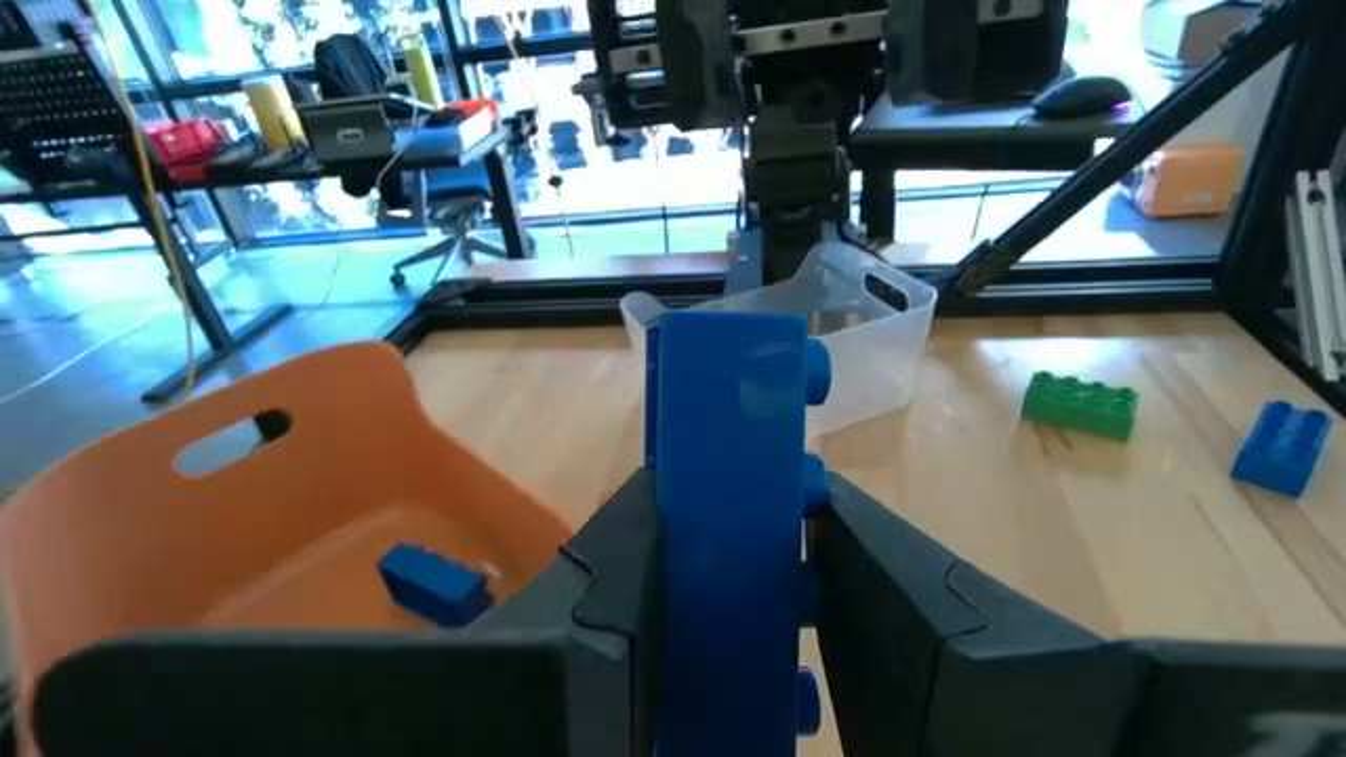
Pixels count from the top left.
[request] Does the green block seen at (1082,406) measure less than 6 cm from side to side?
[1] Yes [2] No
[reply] [1]
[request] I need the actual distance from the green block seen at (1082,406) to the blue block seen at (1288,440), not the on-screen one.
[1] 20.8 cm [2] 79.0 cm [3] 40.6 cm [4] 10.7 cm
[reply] [4]
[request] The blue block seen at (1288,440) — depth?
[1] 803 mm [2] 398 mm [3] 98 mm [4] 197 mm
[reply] [2]
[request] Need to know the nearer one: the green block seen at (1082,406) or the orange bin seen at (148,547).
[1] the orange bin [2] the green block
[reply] [1]
